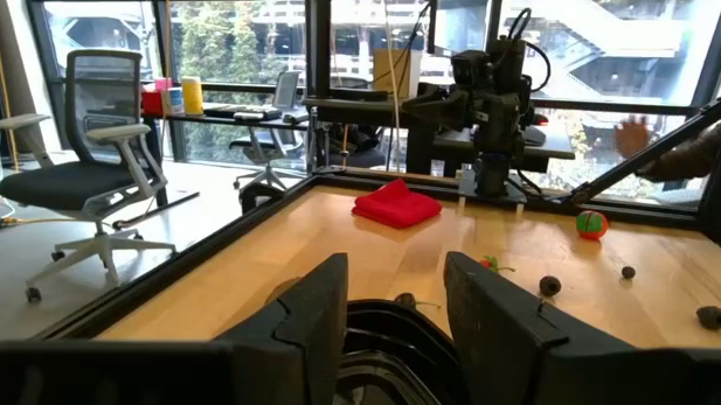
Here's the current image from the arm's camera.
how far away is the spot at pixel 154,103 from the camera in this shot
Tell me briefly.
The depth is 2.30 metres.

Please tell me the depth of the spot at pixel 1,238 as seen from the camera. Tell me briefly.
Roughly 2.30 metres.

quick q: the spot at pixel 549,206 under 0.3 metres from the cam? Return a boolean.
false

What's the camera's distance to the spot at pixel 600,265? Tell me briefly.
The depth is 0.52 metres.

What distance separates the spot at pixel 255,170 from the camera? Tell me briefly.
Approximately 3.48 metres.

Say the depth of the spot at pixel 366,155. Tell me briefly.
Close to 2.80 metres.

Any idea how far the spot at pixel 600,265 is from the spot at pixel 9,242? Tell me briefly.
Around 2.98 metres.

